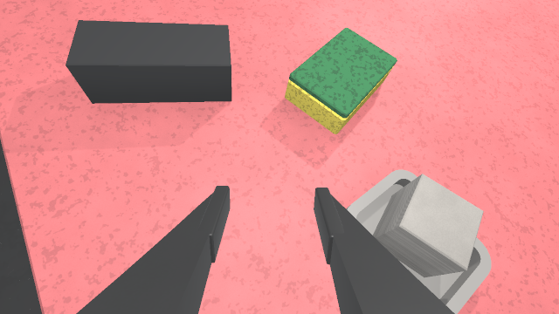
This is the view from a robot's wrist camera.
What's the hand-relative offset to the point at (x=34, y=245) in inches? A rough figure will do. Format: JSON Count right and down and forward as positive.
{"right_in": -6, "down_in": 2, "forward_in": 1}
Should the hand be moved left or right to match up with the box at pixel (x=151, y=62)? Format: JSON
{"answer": "left"}
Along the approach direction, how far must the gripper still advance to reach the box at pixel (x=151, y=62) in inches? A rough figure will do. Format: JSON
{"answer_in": 3}
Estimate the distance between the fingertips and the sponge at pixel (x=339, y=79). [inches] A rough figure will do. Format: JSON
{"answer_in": 6}
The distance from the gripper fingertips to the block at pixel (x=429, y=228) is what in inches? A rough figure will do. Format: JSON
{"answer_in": 4}
